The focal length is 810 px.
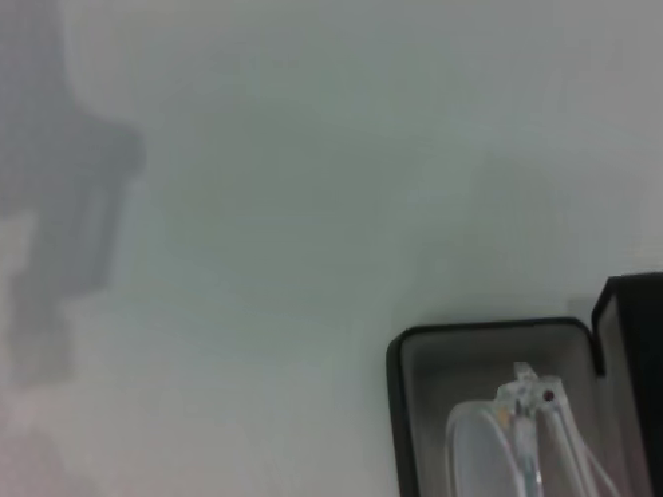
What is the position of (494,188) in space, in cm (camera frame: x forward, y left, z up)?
(30.7, -6.2, 2.3)

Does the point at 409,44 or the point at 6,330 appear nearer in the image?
the point at 6,330

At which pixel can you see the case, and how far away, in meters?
(401,377), 0.263 meters

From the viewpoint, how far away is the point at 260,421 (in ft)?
0.865

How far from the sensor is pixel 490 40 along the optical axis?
327mm

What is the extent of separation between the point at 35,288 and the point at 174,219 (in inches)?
1.96

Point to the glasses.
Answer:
(496, 470)

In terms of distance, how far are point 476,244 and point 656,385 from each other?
103 mm

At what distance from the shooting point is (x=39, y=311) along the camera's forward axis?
25.9 cm

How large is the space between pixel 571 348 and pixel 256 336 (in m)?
0.104

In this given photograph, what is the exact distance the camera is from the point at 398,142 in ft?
0.998

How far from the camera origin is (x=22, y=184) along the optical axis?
0.269 meters

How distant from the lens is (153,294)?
26.8 centimetres

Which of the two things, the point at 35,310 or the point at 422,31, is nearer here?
the point at 35,310

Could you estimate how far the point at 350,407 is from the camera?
0.885 feet

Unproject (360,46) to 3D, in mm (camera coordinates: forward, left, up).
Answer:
(314, -11, 78)

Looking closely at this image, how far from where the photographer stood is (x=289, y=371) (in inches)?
10.63

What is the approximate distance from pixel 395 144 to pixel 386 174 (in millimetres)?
13
